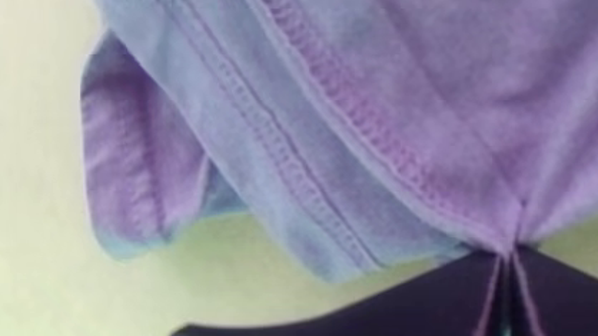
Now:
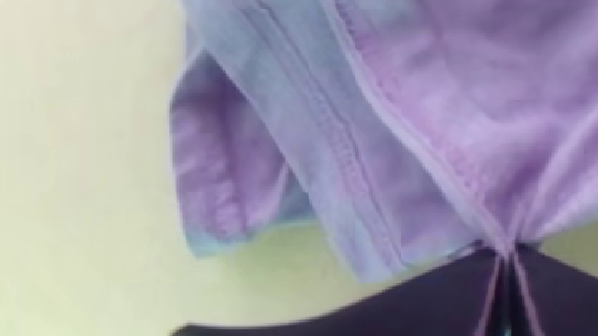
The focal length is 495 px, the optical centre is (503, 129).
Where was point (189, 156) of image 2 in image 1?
[101, 147]
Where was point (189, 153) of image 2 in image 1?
[101, 144]
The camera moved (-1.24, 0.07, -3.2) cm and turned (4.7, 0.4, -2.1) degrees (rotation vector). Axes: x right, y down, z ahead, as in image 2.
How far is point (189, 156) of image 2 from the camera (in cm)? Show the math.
In image 1: (101, 147)
Lens distortion: too large to triangulate
Depth by eye: about 12.5 cm
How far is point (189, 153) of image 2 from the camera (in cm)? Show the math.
In image 1: (101, 144)
Lens distortion: too large to triangulate
Depth by eye: about 12.5 cm
